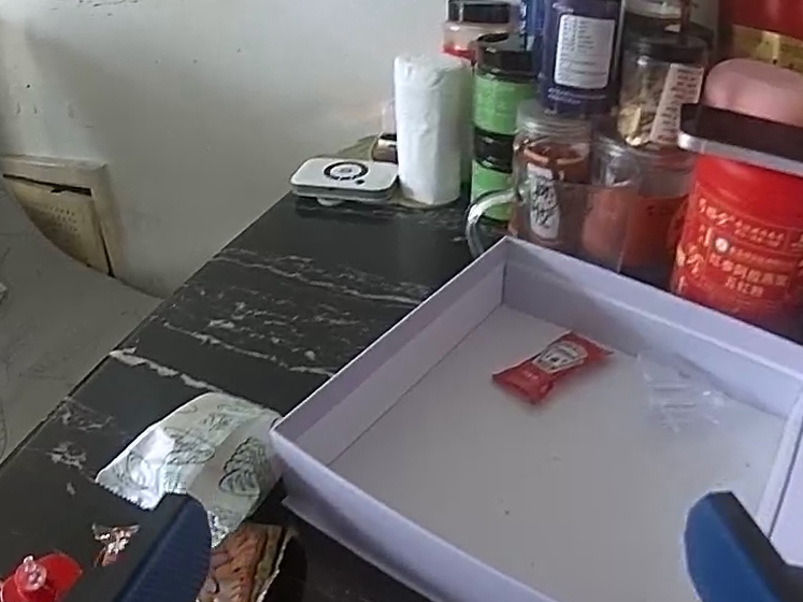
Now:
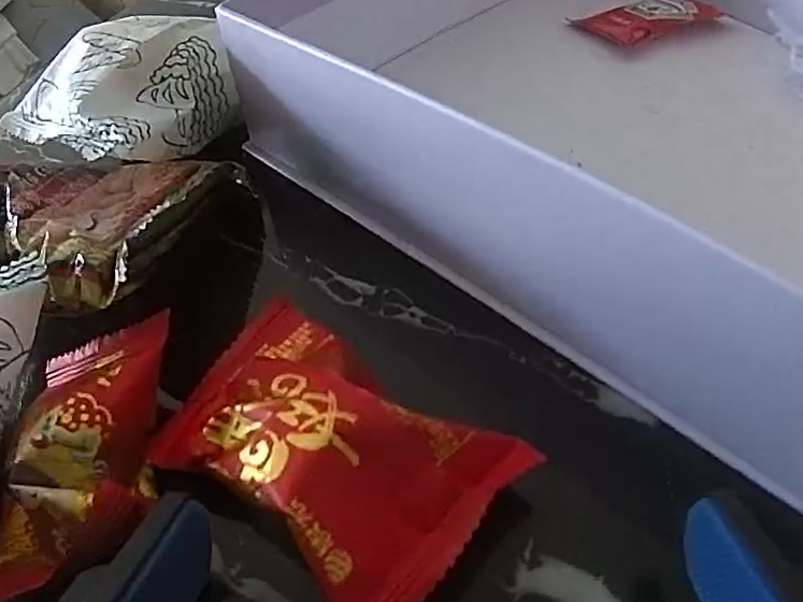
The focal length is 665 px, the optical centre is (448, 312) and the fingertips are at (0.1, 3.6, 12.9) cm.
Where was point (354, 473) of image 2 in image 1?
out of view
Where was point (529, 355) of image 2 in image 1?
out of view
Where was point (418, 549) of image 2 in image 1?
out of view
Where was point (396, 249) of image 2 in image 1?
[402, 584]
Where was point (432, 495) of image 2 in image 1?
out of view
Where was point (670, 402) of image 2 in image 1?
out of view
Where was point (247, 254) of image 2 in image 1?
[300, 584]
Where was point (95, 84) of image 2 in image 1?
[190, 478]
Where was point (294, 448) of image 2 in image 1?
out of view
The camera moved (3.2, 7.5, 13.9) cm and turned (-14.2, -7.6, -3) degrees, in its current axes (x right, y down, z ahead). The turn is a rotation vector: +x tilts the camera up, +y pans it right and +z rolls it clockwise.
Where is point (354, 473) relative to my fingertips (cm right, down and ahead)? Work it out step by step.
In image 1: out of view, so can't triangulate
Depth ≈ 12.8 cm
Right of the camera = (x − centre x) × depth / focal length = (354 − 448) × 12.8 / 665 = -1.8 cm
Down from the camera = (y − centre y) × depth / focal length = (473 − 312) × 12.8 / 665 = 3.1 cm
Offset = (right, down, depth) − fingertips = (-1.8, 3.1, 12.8) − (0.1, 3.6, 12.9) = (-1.9, -0.5, -0.1) cm
Between the fingers? yes
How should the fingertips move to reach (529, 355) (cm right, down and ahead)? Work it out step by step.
In image 1: out of view, so can't triangulate
Depth ≈ 17.8 cm
Right of the camera = (x − centre x) × depth / focal length = (529 − 448) × 17.8 / 665 = 2.2 cm
Down from the camera = (y − centre y) × depth / focal length = (355 − 312) × 17.8 / 665 = 1.2 cm
Offset = (right, down, depth) − fingertips = (2.2, 1.2, 17.8) − (0.1, 3.6, 12.9) = (2.1, -2.4, 4.9) cm
Between the fingers? no
